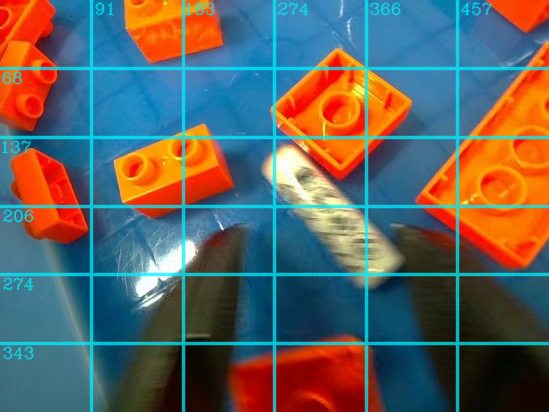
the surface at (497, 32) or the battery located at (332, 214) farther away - The surface at (497, 32)
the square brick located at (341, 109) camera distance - 119 millimetres
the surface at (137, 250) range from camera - 119 millimetres
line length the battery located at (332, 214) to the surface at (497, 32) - 102 millimetres
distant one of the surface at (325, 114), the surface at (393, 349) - The surface at (325, 114)
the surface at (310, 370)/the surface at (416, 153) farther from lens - The surface at (416, 153)
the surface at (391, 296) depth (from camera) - 103 millimetres
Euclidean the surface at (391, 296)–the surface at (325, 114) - 63 millimetres
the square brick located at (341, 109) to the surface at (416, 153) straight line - 30 millimetres
